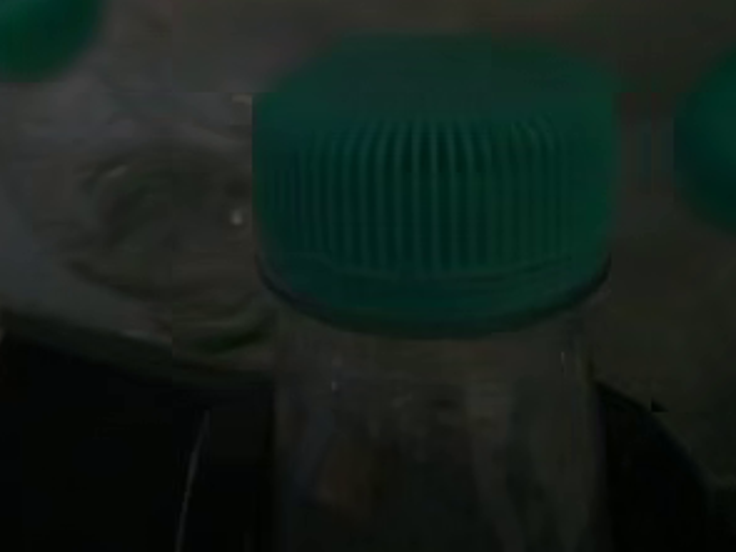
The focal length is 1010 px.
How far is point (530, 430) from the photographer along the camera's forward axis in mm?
77

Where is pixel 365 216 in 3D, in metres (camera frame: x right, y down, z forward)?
(0.000, -0.004, 0.069)

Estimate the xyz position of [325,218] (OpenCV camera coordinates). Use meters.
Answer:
(-0.003, -0.004, 0.071)

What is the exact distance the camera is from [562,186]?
0.071 meters

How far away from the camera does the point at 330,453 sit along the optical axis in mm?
78

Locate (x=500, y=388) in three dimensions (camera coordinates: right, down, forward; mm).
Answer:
(10, 8, 76)

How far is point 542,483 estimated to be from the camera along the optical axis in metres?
0.078

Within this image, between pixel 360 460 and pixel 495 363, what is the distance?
1.3cm

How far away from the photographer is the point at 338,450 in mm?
78

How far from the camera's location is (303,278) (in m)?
0.075

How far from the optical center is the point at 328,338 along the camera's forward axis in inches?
3.05

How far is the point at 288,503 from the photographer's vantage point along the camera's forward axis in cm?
8.0

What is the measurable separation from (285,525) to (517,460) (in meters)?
0.019

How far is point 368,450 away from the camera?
0.077m
